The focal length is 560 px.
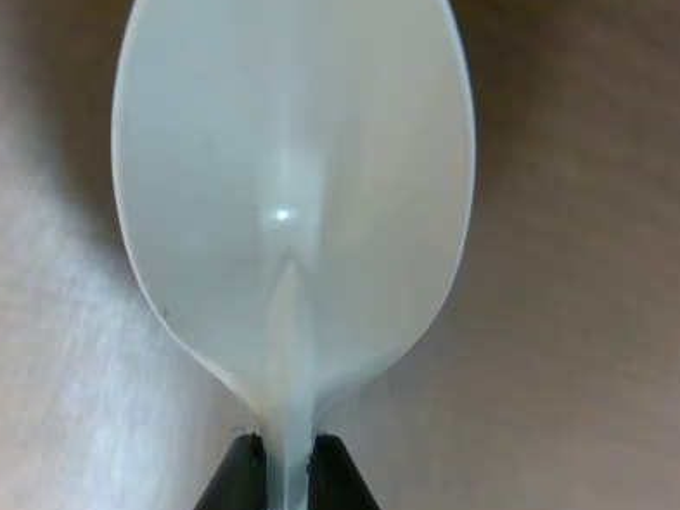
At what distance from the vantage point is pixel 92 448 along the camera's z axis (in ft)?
0.356

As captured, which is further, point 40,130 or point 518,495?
point 518,495

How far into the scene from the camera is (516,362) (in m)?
0.104

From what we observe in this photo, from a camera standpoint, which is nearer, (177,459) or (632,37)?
(632,37)

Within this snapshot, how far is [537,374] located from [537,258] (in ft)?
0.089

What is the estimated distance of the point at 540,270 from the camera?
0.092 meters

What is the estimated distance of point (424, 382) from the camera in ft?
0.344

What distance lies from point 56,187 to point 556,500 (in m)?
0.124

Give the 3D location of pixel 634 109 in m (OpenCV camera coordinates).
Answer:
(0.038, -0.019, 0.077)

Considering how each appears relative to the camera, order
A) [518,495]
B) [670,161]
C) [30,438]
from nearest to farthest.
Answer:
1. [670,161]
2. [30,438]
3. [518,495]

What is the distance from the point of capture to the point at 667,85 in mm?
76

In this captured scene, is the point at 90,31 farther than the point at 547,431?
No

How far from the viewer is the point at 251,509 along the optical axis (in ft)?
0.229

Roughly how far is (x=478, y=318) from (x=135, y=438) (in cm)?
7.0

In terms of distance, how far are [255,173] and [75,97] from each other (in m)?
0.028

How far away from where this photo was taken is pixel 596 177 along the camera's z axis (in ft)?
0.271

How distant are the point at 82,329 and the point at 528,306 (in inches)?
2.93

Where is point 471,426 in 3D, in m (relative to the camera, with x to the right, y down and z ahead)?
(0.026, 0.034, 0.114)

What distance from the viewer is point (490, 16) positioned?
6.8cm

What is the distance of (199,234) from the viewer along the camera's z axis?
0.063 meters

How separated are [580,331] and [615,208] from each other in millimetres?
25

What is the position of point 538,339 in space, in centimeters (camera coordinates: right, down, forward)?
(3.4, 1.5, 10.1)

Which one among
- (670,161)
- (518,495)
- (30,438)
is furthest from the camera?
(518,495)
